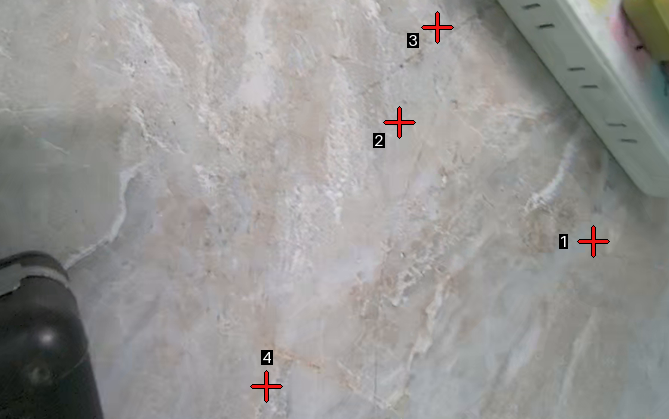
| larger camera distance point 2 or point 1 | Point 1. |
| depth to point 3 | 0.240 m. |
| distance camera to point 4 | 0.222 m. |
